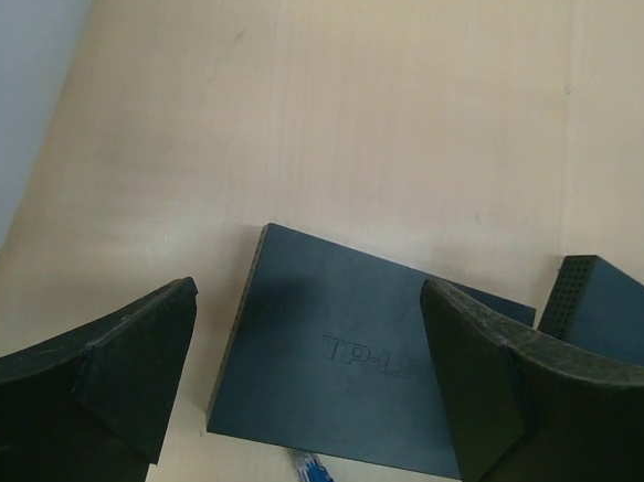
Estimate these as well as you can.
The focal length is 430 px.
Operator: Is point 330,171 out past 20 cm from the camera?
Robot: yep
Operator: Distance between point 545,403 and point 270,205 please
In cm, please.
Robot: 17.7 cm
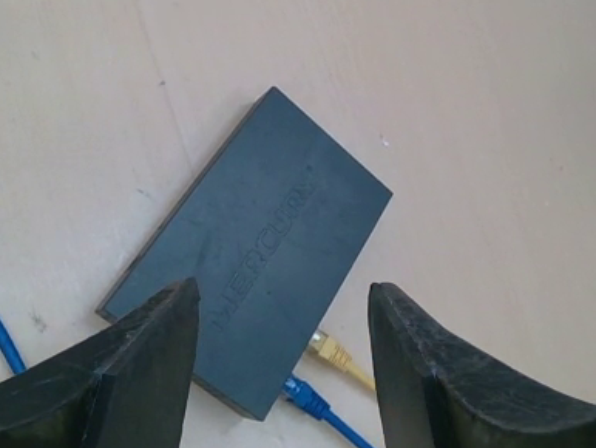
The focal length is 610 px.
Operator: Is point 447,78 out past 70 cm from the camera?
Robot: nope
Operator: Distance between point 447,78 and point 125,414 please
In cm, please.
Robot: 41.0 cm
